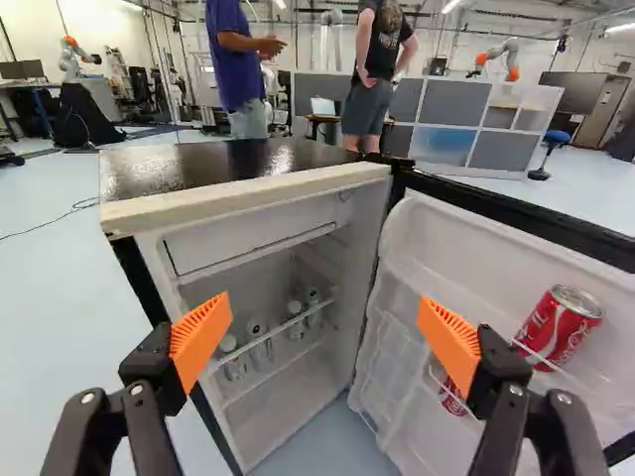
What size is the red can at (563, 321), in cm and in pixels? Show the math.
Physical size: about 9.1 cm
Endpoints: (540, 355), (583, 292)
Apparent size = sqrt((583 - 540)^2 + (355 - 292)^2) = 76 px
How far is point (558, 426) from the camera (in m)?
0.090
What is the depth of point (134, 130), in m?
5.521
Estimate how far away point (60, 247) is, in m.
1.478
